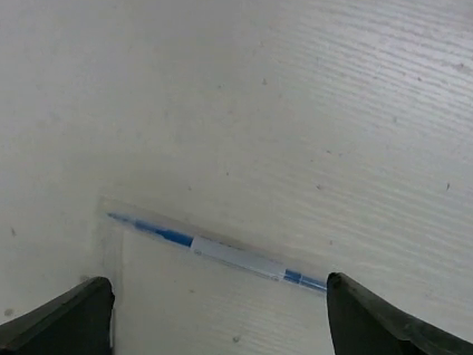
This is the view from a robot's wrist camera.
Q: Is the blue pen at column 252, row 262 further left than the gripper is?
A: No.
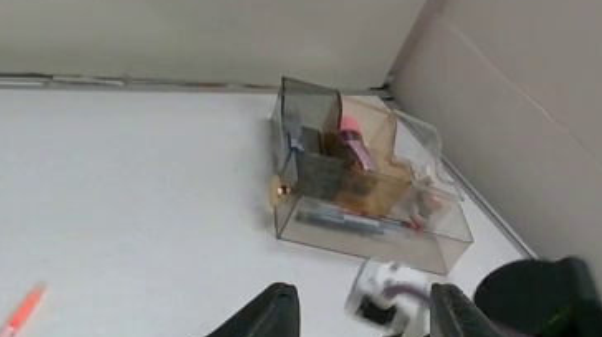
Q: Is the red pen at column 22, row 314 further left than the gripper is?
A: Yes.
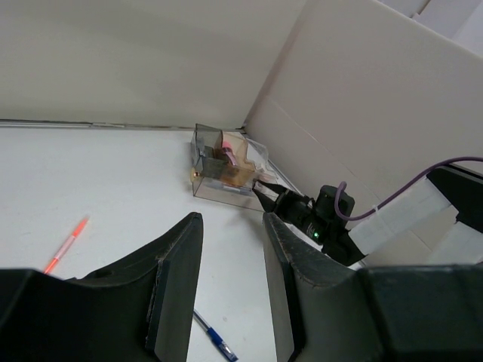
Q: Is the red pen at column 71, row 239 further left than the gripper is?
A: Yes.
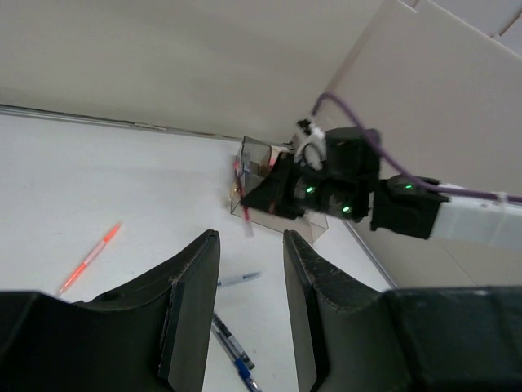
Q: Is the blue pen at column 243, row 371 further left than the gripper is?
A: Yes.
